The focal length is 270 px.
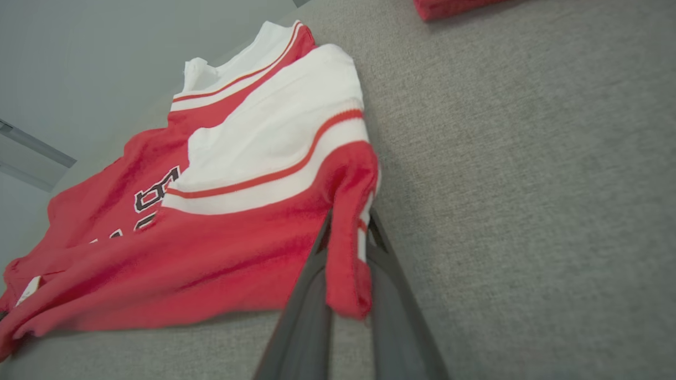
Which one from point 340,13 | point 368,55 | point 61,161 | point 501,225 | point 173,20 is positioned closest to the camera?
point 501,225

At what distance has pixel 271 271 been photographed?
121mm

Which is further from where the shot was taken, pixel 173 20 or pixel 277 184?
pixel 173 20

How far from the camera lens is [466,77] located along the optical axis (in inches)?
5.04

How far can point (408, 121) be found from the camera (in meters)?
0.132

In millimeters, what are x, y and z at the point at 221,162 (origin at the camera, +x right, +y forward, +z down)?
(-68, 160, -16)

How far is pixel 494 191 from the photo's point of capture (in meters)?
0.101

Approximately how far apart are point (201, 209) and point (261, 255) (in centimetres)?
5.3

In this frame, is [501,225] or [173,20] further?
[173,20]

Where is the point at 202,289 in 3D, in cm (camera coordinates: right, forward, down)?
(-6.8, 13.7, 5.0)

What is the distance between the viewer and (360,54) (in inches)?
6.98

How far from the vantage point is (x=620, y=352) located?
2.74 inches

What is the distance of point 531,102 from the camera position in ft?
0.352

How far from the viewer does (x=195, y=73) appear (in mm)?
244

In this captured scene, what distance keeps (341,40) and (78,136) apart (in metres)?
1.051

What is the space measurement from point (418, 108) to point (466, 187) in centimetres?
4.8

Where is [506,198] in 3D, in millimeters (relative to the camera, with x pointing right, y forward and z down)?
(61, 98, 3)

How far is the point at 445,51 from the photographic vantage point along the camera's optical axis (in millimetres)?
144

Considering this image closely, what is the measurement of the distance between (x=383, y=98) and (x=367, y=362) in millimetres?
123

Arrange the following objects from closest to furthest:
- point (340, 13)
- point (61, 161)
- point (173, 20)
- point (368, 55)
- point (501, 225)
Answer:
point (501, 225) < point (368, 55) < point (340, 13) < point (173, 20) < point (61, 161)

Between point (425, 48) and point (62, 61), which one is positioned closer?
point (425, 48)

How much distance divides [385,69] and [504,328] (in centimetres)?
13.8

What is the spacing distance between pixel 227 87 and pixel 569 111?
21.5 cm
